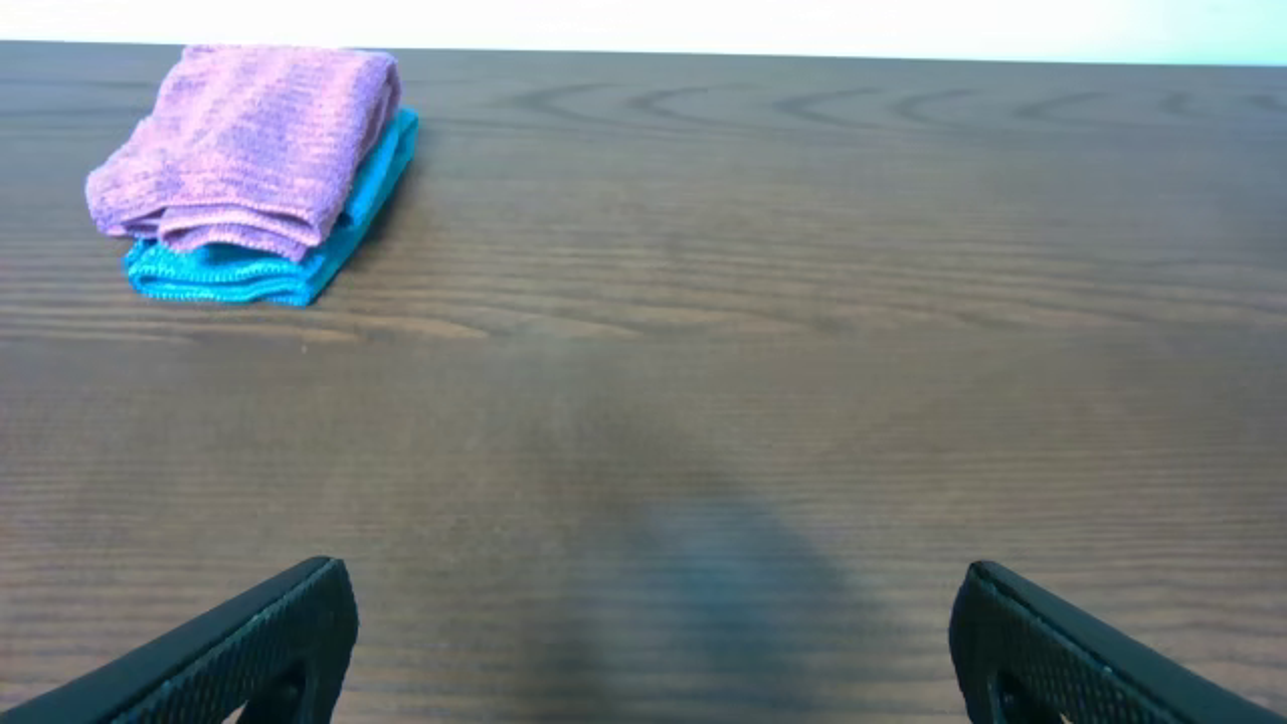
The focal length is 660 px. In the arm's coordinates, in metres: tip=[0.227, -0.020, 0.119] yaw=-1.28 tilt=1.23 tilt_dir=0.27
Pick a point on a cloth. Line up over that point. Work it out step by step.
Cloth: pixel (222, 272)
Going straight down, the gripper lands: below the image
Error right in the image ≈ -0.198 m
Error up in the image ≈ 0.206 m
Image right, in the arm's axes = (cos(yaw), sin(yaw)) = (cos(-1.28), sin(-1.28)) = (0.287, -0.958)
Image up, in the arm's axes = (-sin(yaw), cos(yaw)) = (0.958, 0.287)
Move = error right × image right + error up × image up = -0.198 × (0.287, -0.958) + 0.206 × (0.958, 0.287) = (0.141, 0.249) m
Goal = tip + move = (0.227, -0.020) + (0.141, 0.249) = (0.368, 0.229) m
Length of the move = √(0.141² + 0.249²) = 0.286 m
Lined up already (within 0.02 m)? 0.286 ≥ 0.02, so no
